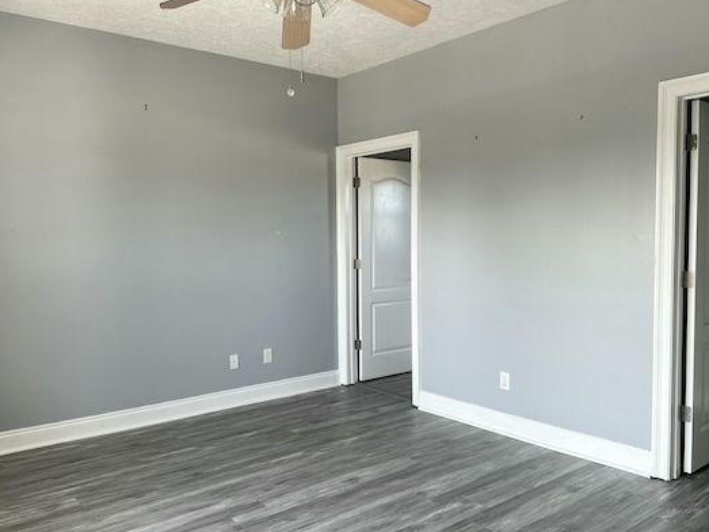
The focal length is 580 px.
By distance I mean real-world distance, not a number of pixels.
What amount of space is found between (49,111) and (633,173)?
3.62 m

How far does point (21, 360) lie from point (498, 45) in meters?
3.76

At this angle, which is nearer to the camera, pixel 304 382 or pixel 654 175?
pixel 654 175

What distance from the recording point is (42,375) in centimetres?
375

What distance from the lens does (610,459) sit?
11.4 feet

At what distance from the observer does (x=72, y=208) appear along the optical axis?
12.6ft

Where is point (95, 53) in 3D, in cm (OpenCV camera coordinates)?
(-177, -145, 392)

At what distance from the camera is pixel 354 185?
530 centimetres

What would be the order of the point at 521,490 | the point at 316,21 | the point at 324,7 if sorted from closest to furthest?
the point at 324,7
the point at 521,490
the point at 316,21

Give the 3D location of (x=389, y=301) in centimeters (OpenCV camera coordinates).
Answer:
(33, 34, 557)

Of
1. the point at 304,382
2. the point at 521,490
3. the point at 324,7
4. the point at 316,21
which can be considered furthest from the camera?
the point at 304,382

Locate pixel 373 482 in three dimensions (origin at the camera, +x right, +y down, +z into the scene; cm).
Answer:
(10, 120, 325)

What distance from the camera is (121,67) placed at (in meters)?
4.03

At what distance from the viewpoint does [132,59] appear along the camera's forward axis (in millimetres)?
4075

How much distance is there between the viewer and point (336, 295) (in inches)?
209

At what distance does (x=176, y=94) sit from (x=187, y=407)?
93.1 inches

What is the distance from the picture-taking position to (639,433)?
3346 millimetres

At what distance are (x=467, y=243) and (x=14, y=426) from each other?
3269 millimetres

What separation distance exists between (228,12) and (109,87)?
1.04 m

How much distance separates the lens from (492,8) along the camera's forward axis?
12.0 ft

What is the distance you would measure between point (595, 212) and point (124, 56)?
10.8 feet

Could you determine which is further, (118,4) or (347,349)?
(347,349)

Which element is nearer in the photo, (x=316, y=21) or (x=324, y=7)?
(x=324, y=7)
